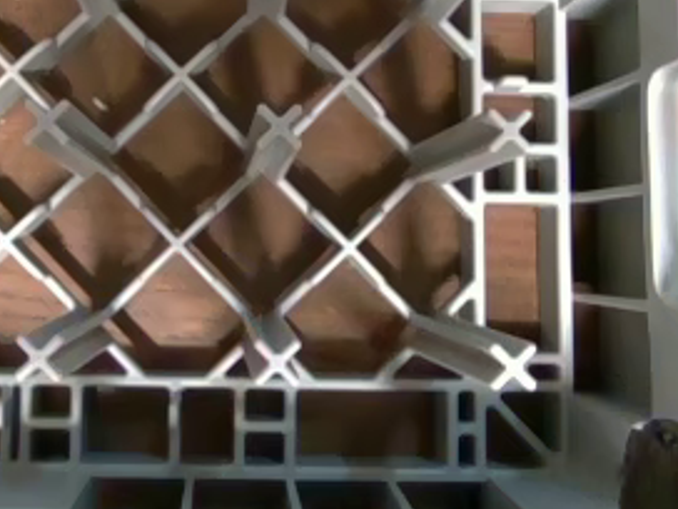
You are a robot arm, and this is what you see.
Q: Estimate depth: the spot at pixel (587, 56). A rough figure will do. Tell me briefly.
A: Approximately 27 cm.
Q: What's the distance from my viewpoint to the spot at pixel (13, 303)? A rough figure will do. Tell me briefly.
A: Close to 26 cm.
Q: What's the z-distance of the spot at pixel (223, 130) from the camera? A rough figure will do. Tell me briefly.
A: Close to 26 cm.
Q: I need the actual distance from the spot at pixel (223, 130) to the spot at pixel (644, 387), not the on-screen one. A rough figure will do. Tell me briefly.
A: Estimated: 14 cm.
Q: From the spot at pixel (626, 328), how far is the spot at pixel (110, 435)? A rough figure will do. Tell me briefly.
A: 16 cm or so.
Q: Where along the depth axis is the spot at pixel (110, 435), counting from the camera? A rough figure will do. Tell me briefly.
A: Maybe 26 cm.
